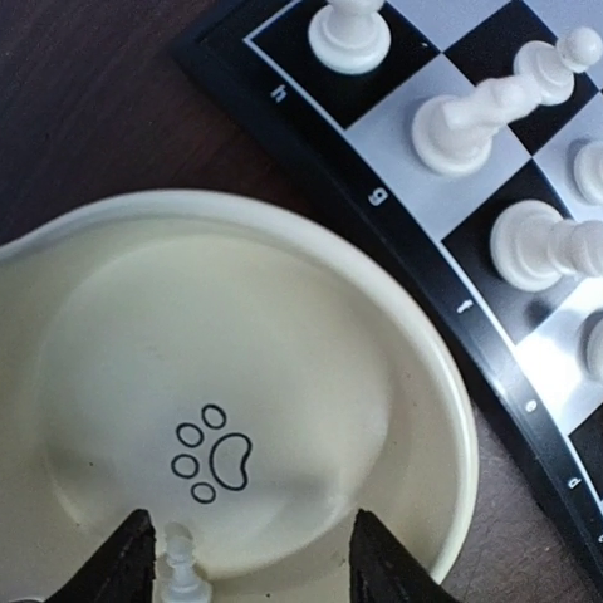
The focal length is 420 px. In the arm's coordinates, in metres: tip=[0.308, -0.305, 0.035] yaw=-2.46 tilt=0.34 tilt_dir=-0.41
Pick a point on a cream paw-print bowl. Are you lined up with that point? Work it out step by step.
Cream paw-print bowl: pixel (191, 357)
Going straight down, the gripper lands at: (263, 498)
Error right in the image ≈ -0.019 m
Error up in the image ≈ 0.040 m
Image right, in the arm's axes = (cos(yaw), sin(yaw)) = (cos(-2.46), sin(-2.46)) = (-0.777, -0.630)
Image up, in the arm's axes = (-sin(yaw), cos(yaw)) = (0.630, -0.777)
Move = error right × image right + error up × image up = -0.019 × (-0.777, -0.630) + 0.040 × (0.630, -0.777) = (0.040, -0.019) m
Target = tip + move = (0.308, -0.305) + (0.040, -0.019) = (0.348, -0.324) m
Distance to move = √(0.040² + (-0.019)²) = 0.044 m
Lined up (within 0.02 m)? 0.044 ≥ 0.02, so no
